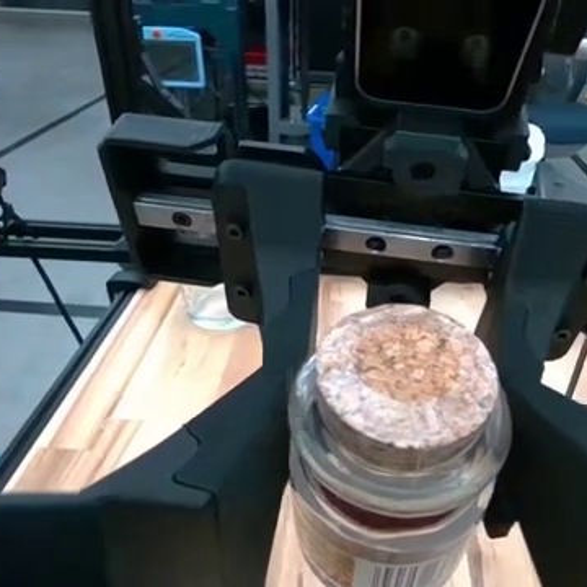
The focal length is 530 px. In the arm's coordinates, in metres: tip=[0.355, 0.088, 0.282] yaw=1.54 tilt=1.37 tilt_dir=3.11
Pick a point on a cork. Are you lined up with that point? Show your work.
Cork: pixel (408, 379)
Where the gripper would land if lowered straight down: (394, 387)
Gap right in the image ≈ 0.000 m
Gap up in the image ≈ -0.017 m
Image right, in the arm's axes = (cos(yaw), sin(yaw)) = (cos(1.54), sin(1.54)) = (0.031, 1.000)
Image up, in the arm's axes = (-sin(yaw), cos(yaw)) = (-1.000, 0.031)
Move = gap right × image right + gap up × image up = 0.000 × (0.031, 1.000) + (-0.017) × (-1.000, 0.031) = (0.017, -0.001) m
New position = tip + move = (0.355, 0.088) + (0.017, -0.001) = (0.372, 0.087) m
Length of the move = √(0.017² + (-0.001)²) = 0.017 m
Lined up (within 0.02 m)? 0.017 < 0.02, so yes
